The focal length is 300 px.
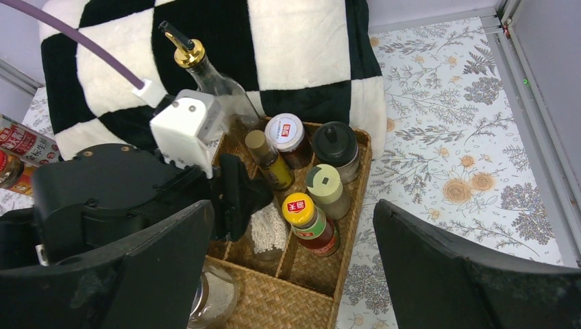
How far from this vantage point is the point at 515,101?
49.8 centimetres

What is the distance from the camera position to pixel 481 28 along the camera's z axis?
0.57 m

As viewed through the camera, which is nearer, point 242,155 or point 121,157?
point 121,157

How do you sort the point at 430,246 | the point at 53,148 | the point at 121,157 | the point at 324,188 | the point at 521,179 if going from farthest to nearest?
the point at 53,148, the point at 521,179, the point at 324,188, the point at 121,157, the point at 430,246

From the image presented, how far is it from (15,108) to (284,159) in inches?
31.75

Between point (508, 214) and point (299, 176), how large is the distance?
1.058 ft

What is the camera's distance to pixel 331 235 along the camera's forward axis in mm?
381

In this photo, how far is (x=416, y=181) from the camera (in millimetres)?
476

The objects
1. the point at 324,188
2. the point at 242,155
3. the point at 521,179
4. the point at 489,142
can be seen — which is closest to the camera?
the point at 324,188

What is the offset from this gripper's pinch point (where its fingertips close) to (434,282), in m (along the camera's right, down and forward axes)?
(0.041, 0.015, -0.065)

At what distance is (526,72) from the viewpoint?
534mm

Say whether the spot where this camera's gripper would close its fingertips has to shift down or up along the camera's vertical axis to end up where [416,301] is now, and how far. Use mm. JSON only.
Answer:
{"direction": "down", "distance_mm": 26}

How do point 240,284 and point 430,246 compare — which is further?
point 240,284

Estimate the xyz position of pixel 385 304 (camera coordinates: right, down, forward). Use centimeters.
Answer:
(13.0, 19.4, 41.8)

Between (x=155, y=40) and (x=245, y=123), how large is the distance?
0.19 m

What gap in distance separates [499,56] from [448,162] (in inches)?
10.08

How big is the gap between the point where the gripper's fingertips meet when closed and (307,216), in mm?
154

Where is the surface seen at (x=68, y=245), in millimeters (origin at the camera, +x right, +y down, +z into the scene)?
(-138, 48, 180)

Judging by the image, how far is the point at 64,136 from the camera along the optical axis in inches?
21.19

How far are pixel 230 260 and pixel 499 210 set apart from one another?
406 millimetres

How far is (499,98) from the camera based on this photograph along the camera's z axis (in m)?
0.50

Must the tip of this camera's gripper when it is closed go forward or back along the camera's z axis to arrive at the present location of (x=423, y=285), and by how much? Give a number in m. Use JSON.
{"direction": "back", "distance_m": 0.058}

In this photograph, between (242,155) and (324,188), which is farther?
(242,155)

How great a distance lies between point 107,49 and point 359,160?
0.43 m

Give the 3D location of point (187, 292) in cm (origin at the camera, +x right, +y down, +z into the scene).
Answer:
(-4.1, 4.8, 11.4)

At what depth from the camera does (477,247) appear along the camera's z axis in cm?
8.6

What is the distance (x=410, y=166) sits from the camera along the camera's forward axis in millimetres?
489
